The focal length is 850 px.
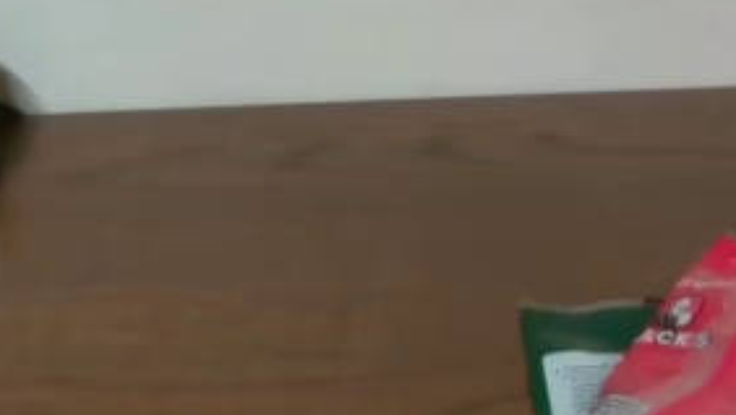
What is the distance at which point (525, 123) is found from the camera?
0.593 metres

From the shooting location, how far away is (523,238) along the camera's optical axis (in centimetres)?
46.6

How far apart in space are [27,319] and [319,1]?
30.6 centimetres

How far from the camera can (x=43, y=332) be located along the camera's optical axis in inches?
15.09

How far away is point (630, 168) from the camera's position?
21.30 inches

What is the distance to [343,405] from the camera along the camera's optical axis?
350 mm

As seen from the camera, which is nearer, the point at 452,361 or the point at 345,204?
the point at 452,361

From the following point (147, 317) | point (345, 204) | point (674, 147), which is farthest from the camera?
point (674, 147)

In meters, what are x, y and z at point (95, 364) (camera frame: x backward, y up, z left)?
(-0.366, -0.071, 0.123)

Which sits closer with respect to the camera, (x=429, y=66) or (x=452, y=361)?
(x=452, y=361)

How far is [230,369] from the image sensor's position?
1.203 feet

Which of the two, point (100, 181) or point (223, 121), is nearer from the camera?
point (100, 181)

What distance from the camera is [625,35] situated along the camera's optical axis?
624mm

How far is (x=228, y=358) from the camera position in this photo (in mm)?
374

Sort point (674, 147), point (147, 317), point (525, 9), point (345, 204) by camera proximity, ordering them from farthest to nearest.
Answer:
point (525, 9)
point (674, 147)
point (345, 204)
point (147, 317)

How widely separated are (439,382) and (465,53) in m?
0.313

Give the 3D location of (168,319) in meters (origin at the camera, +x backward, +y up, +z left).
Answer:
(-0.397, -0.054, 0.096)

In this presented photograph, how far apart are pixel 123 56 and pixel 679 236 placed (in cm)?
37.8

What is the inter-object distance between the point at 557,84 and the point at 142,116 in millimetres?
300

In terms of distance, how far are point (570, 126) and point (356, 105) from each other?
146 mm

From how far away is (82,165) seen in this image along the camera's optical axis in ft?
1.748

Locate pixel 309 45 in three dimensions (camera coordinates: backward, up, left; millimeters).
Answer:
(-602, 114, 43)

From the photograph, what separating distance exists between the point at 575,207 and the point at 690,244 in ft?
0.205
